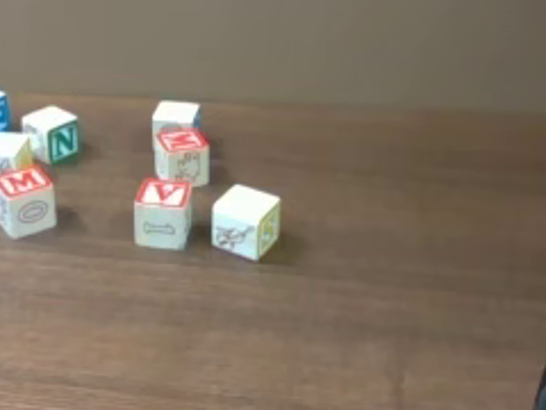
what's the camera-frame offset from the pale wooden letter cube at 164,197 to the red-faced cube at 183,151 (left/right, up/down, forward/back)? Right 1.1cm; up 2.4cm; forward 5.5cm.
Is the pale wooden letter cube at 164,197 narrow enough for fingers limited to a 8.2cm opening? Yes.
